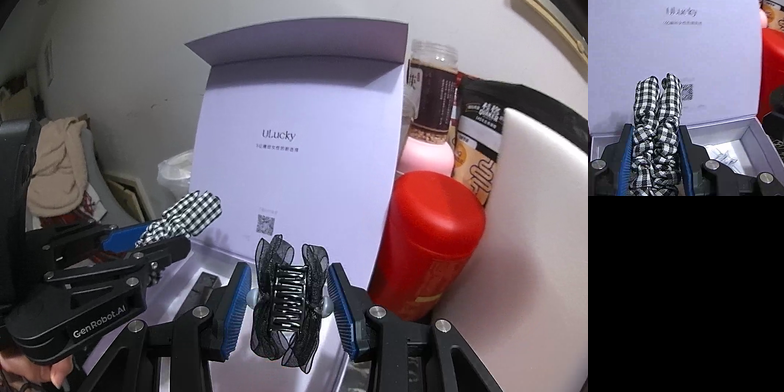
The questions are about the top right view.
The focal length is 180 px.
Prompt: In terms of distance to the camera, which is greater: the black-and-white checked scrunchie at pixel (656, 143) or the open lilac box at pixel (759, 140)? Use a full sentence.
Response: Comparing how far the black-and-white checked scrunchie at pixel (656, 143) and the open lilac box at pixel (759, 140) are from the camera, the farther is the open lilac box.

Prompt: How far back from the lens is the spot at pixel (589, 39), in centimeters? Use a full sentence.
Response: The distance from the camera to the spot at pixel (589, 39) is 16.1 cm.

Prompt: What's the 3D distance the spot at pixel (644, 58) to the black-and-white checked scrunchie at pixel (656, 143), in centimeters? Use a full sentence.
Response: The distance from the spot at pixel (644, 58) to the black-and-white checked scrunchie at pixel (656, 143) is 10.7 cm.

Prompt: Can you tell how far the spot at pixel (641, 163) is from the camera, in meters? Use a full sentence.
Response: The camera sees the spot at pixel (641, 163) at a depth of 0.096 m.

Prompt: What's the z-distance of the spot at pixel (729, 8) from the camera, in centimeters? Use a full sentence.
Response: Looking through the camera, the spot at pixel (729, 8) is about 19.8 cm away.

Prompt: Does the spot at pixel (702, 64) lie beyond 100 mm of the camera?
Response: Yes.

